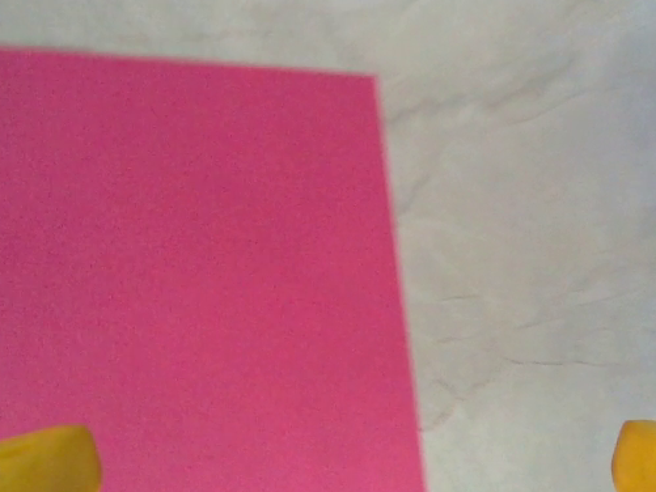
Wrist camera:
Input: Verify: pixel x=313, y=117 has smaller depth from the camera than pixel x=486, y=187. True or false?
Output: True.
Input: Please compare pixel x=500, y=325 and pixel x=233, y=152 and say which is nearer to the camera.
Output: Pixel x=233, y=152.
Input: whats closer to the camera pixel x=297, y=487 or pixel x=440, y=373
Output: Pixel x=297, y=487.
